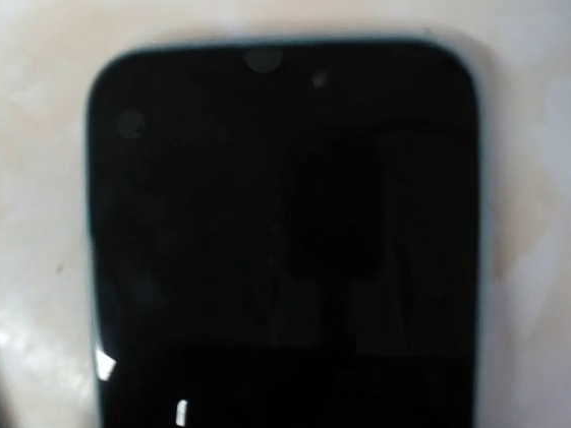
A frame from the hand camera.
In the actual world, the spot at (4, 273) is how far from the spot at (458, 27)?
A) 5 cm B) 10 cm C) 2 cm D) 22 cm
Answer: B
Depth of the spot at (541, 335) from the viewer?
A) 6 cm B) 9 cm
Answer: B
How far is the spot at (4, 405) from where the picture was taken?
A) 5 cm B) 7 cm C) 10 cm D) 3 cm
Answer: C
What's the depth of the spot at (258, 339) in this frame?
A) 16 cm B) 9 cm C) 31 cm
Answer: B
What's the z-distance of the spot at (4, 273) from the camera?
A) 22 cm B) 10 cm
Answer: B
